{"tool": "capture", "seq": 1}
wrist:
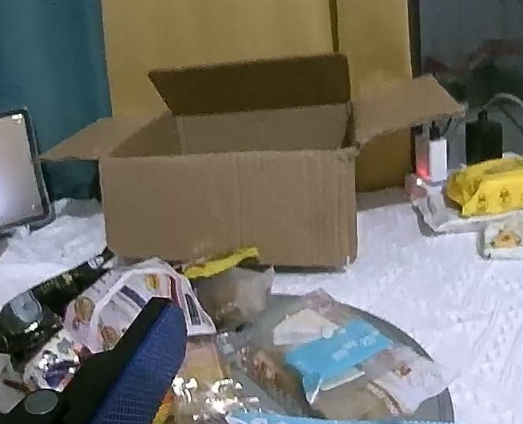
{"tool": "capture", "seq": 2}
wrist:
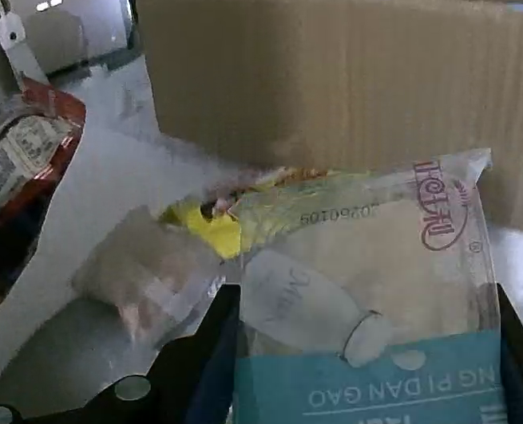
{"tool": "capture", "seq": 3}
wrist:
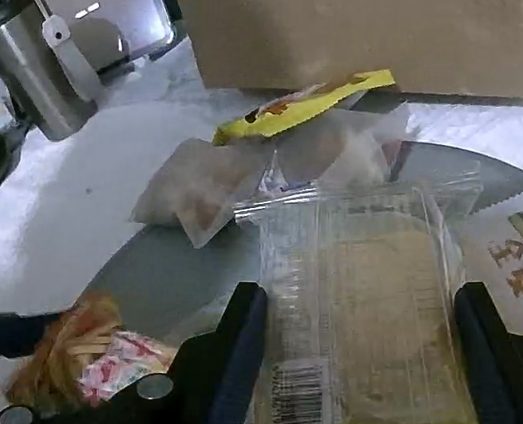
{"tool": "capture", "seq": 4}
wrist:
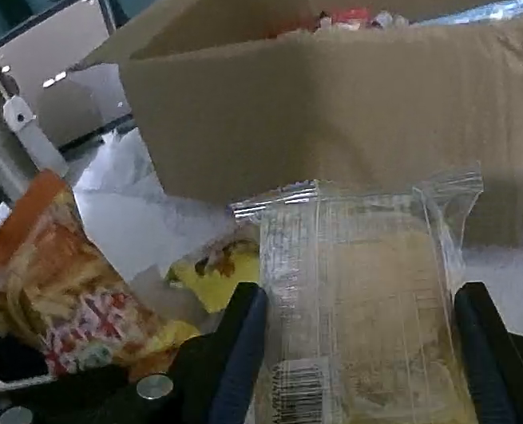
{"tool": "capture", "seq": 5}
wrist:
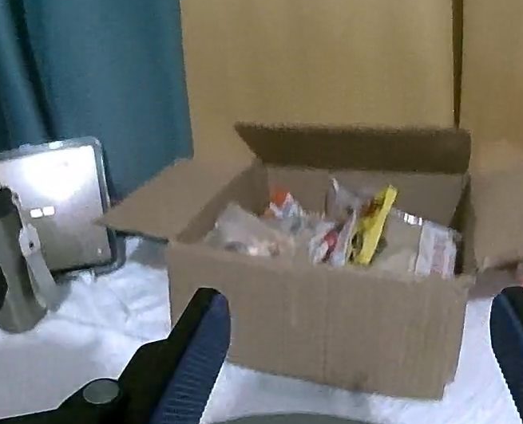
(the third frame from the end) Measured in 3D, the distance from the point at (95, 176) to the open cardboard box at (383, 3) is 28.3cm.
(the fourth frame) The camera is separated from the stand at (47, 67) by 54.5cm.
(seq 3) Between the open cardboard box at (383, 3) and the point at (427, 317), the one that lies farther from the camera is the open cardboard box at (383, 3).
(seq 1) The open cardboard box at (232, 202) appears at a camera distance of 48.1cm.
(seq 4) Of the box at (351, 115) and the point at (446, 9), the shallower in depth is the box at (351, 115).
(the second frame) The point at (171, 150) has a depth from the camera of 37.9cm.
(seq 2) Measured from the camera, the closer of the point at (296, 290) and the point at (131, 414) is the point at (131, 414).
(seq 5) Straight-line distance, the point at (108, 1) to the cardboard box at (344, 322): 48.9cm.
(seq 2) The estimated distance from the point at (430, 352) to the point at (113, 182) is 31.8cm.
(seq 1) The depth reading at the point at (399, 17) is 57.5cm.
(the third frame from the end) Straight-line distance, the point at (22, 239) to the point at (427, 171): 34.0cm.
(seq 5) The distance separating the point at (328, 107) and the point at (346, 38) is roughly 8.6cm.
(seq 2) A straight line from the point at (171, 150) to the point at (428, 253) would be 30.0cm long.
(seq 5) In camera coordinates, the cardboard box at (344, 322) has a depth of 39.7cm.
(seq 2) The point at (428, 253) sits 10.5cm from the camera.
